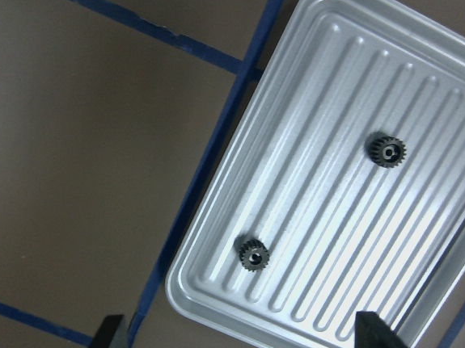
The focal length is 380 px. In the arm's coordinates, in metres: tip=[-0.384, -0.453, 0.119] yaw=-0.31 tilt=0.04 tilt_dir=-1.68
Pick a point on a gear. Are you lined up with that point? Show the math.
Gear: at (254, 255)
Going straight down, the gripper lands at: (225, 238)
Offset right in the image ≈ 0.020 m
Offset up in the image ≈ -0.011 m
Image right, in the arm's axes = (cos(yaw), sin(yaw)) = (cos(-0.31), sin(-0.31)) = (0.952, -0.305)
Image up, in the arm's axes = (-sin(yaw), cos(yaw)) = (0.305, 0.952)
Move = offset right × image right + offset up × image up = 0.020 × (0.952, -0.305) + (-0.011) × (0.305, 0.952) = (0.016, -0.017) m
Goal = tip + move = (-0.384, -0.453) + (0.016, -0.017) = (-0.368, -0.470) m
Distance to move = √(0.016² + (-0.017)²) = 0.023 m
Lined up (within 0.02 m)? 0.023 ≥ 0.02, so no
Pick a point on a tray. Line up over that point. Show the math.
Tray: at (362, 235)
Going straight down, the gripper lands at: (225, 238)
Offset right in the image ≈ 0.104 m
Offset up in the image ≈ 0.001 m
Image right, in the arm's axes = (cos(yaw), sin(yaw)) = (cos(-0.31), sin(-0.31)) = (0.952, -0.305)
Image up, in the arm's axes = (-sin(yaw), cos(yaw)) = (0.305, 0.952)
Move = offset right × image right + offset up × image up = 0.104 × (0.952, -0.305) + 0.001 × (0.305, 0.952) = (0.099, -0.031) m
Goal = tip + move = (-0.384, -0.453) + (0.099, -0.031) = (-0.285, -0.484) m
Distance to move = √(0.099² + (-0.031)²) = 0.104 m
Already lined up (within 0.02 m)? 0.104 ≥ 0.02, so no
